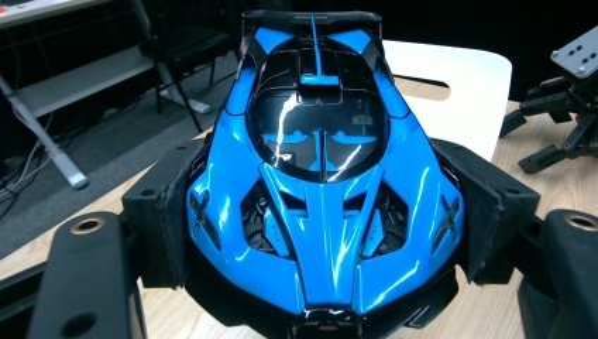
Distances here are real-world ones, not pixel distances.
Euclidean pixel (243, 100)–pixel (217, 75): 2280 mm
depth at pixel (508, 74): 256 mm
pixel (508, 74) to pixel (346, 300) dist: 276 mm
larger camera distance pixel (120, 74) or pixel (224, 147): Pixel (120, 74)
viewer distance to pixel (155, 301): 293 mm
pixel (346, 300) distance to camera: 65 mm
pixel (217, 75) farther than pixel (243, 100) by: 2109 mm
